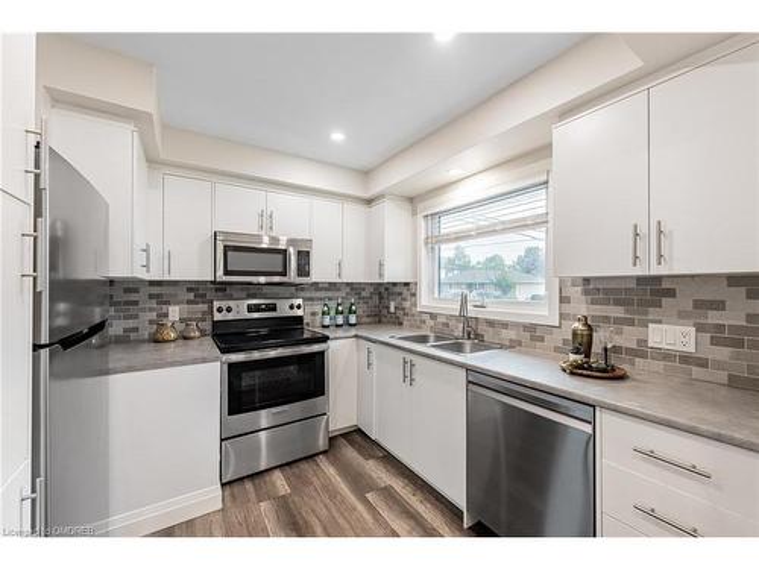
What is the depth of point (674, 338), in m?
1.418
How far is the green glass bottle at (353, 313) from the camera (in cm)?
327.0
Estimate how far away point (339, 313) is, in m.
3.195
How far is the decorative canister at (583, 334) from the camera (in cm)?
155.4
